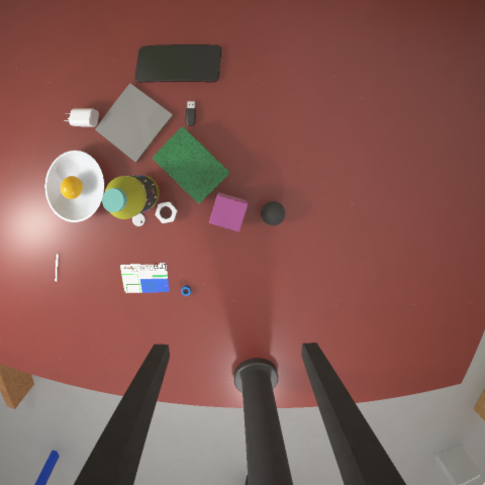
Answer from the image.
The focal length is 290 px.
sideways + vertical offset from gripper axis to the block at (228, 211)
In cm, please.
0.8 cm to the left; 2.8 cm up
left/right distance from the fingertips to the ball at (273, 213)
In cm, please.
5.9 cm to the right
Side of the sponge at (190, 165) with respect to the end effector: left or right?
left
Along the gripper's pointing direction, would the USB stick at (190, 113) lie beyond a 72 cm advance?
no
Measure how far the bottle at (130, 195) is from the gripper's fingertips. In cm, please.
29.4 cm
